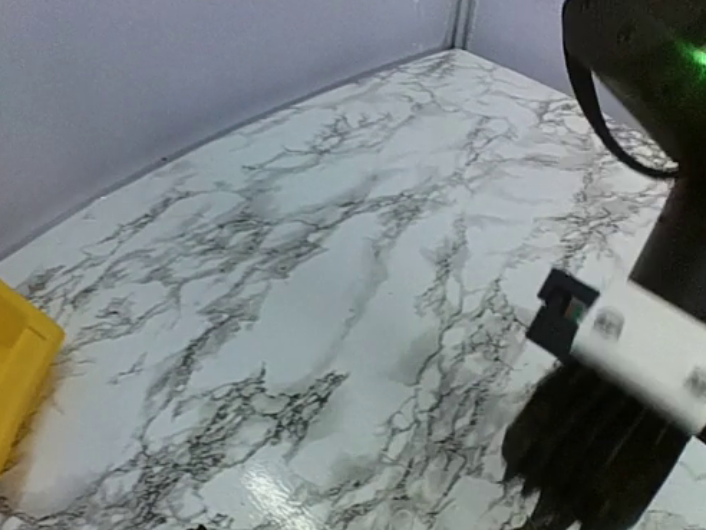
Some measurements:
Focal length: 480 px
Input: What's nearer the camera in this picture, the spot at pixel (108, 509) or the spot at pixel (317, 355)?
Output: the spot at pixel (108, 509)
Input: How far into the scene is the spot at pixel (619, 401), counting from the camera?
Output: 3.7 inches
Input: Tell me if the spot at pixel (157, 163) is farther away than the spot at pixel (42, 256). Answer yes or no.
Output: yes
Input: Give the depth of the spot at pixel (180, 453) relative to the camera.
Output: 10.8 inches
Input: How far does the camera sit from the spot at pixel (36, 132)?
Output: 15.4 inches
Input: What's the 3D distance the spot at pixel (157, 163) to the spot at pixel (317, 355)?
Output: 12.1 inches
